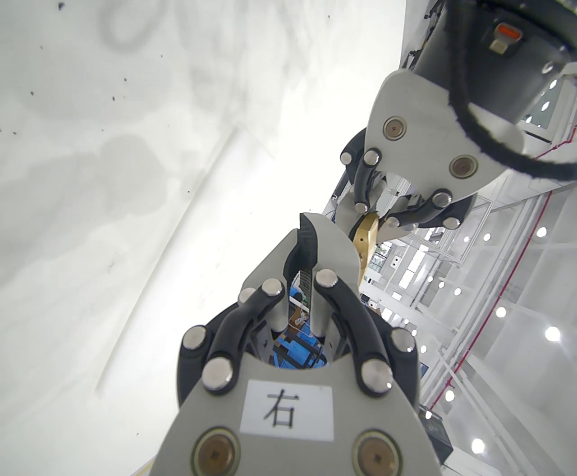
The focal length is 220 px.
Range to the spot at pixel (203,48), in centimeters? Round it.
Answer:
14 centimeters
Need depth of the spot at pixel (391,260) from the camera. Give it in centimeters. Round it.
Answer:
679 centimeters
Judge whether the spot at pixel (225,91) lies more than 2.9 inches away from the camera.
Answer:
yes
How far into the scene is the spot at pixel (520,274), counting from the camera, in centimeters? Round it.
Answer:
513 centimeters
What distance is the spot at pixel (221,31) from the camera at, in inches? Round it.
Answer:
5 inches
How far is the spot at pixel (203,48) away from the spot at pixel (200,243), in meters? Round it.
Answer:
0.17 meters
